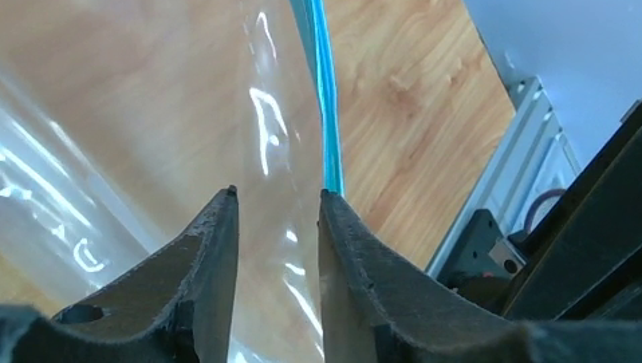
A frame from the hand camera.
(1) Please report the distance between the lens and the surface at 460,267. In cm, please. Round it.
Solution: Approx. 49 cm.
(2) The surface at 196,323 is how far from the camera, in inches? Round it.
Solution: Approx. 3 in.
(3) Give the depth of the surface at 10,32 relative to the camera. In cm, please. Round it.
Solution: Approx. 26 cm.
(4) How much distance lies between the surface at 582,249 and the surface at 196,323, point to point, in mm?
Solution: Approx. 137 mm.
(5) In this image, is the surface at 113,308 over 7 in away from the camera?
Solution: No.
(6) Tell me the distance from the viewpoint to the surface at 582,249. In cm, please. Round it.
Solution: Approx. 17 cm.
